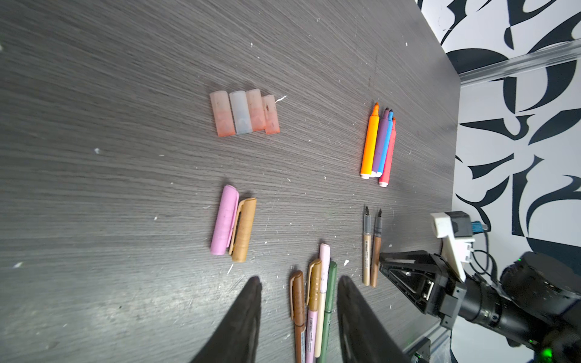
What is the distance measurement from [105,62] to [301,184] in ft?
0.652

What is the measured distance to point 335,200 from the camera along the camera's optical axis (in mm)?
295

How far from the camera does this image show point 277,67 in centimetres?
22.9

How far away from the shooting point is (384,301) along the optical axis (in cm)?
38.6

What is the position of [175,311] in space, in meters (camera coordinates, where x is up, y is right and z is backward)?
(-0.109, -0.104, -0.171)

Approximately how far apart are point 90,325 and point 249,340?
0.476 ft

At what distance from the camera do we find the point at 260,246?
0.220 meters

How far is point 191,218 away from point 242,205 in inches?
1.80

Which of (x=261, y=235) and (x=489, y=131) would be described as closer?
(x=261, y=235)

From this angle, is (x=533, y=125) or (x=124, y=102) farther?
(x=533, y=125)

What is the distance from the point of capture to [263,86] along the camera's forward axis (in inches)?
8.60

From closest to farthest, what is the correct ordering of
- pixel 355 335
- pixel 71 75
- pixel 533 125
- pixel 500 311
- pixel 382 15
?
pixel 355 335 < pixel 71 75 < pixel 500 311 < pixel 382 15 < pixel 533 125

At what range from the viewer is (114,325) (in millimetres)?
147

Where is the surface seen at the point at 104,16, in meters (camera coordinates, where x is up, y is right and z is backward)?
(0.102, -0.135, -0.141)

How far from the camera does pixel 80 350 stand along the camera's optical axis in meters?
0.137

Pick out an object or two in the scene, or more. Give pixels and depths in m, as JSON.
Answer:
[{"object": "tan cap", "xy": [243, 231], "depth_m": 0.196}, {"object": "pink cap", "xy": [224, 220], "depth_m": 0.184}]

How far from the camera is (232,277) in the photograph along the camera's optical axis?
0.662 ft

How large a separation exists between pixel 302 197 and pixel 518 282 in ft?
0.974
